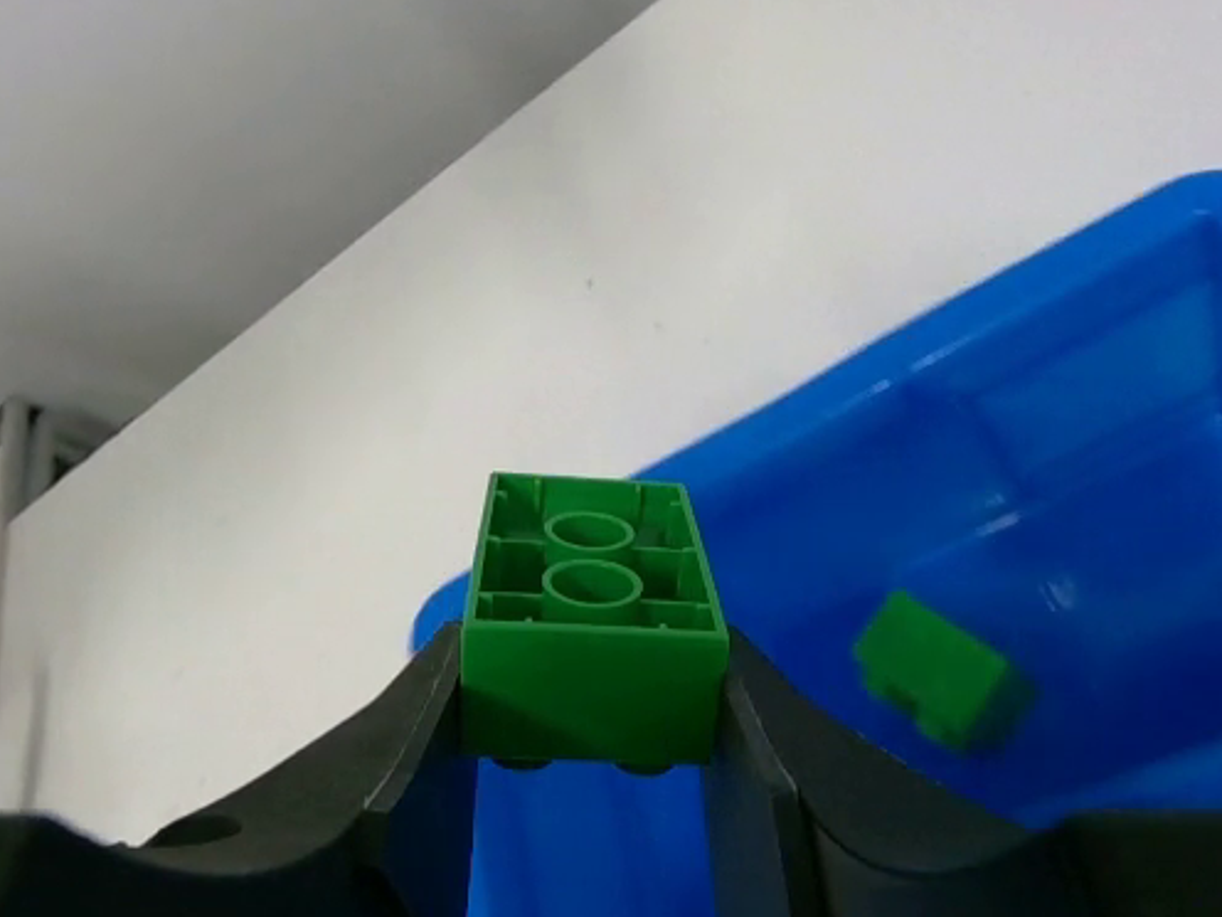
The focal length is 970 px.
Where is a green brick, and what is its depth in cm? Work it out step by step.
Pixel: (594, 639)
Edge pixels: (467, 615), (726, 628)
Apparent span = √((726 - 467)² + (628 - 615)²) = 259 px
Physical span ≈ 3.4 cm
Distance from the camera = focal length × physical span / apparent span = 970 × 3.4 / 259 = 12.7 cm
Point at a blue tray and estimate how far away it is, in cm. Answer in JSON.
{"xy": [1109, 457], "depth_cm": 24.3}
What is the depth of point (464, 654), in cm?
12.1
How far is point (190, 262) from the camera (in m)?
0.58
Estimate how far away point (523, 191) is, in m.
0.42
